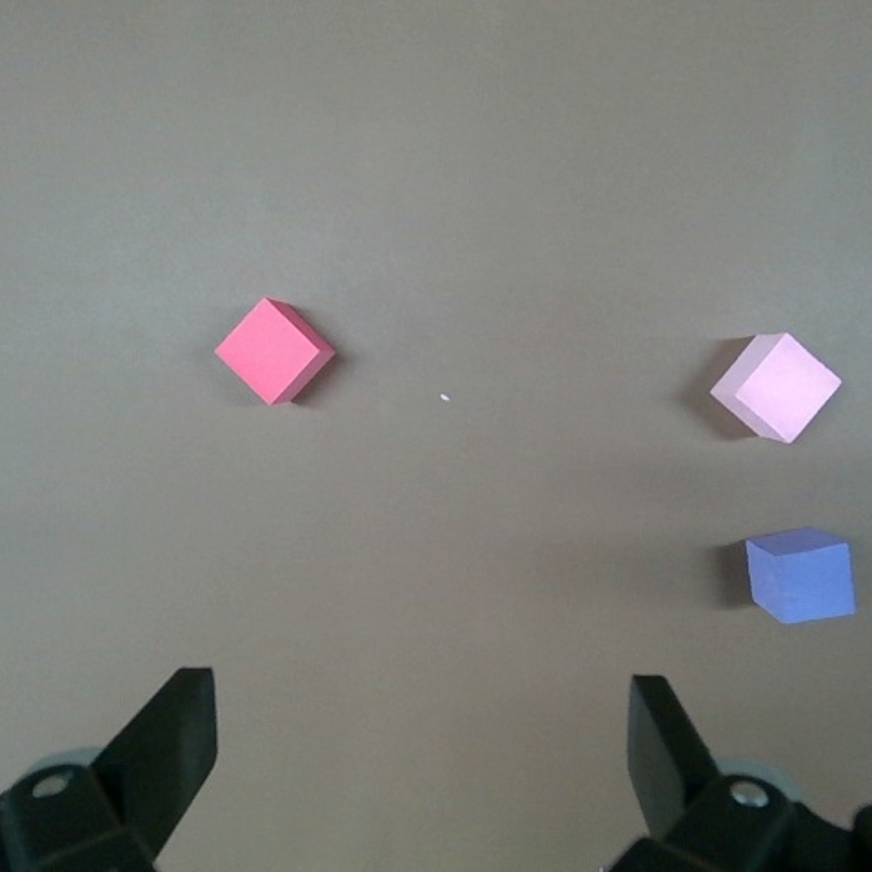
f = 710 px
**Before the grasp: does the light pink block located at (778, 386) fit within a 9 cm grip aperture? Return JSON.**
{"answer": true}

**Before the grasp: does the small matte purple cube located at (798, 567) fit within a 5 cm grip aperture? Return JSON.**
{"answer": false}

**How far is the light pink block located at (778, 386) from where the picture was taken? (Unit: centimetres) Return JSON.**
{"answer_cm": 54.4}

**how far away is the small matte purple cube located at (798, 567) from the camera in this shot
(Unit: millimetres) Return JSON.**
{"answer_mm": 559}

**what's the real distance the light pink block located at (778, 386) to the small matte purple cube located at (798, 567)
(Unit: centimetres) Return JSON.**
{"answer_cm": 14.6}

